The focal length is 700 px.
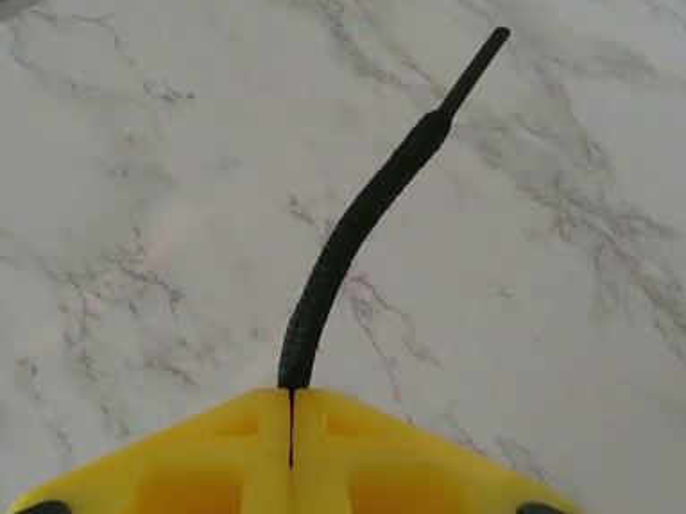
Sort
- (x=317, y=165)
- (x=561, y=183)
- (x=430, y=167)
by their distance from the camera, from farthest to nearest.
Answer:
(x=561, y=183) > (x=430, y=167) > (x=317, y=165)

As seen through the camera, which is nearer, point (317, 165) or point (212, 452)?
point (212, 452)

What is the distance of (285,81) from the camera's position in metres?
0.331

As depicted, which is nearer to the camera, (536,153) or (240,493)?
(240,493)

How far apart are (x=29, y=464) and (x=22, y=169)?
0.115 m

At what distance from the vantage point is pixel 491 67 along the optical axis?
37.9 centimetres

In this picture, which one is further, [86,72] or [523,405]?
[523,405]

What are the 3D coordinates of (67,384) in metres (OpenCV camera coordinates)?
(-0.104, 0.048, 0.260)

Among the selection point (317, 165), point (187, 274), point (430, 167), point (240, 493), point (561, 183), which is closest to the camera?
point (240, 493)

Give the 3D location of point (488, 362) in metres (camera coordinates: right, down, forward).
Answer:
(0.064, 0.047, 0.326)

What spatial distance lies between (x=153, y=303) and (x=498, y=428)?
0.159m

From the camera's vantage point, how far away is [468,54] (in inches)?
14.79

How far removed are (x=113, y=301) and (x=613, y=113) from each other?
289mm

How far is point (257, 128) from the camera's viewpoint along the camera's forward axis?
0.318 metres

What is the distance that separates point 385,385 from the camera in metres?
0.305

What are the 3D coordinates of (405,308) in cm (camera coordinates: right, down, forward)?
(2.7, 2.3, 31.9)

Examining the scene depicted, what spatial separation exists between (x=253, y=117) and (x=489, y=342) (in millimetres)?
150

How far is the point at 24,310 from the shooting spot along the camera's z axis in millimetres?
261

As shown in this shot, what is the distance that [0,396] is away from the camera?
250 mm

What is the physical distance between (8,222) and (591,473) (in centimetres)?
27.3

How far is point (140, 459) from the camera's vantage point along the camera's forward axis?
0.073 metres

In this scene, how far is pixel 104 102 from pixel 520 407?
22.8cm

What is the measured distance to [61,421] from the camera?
0.255 m
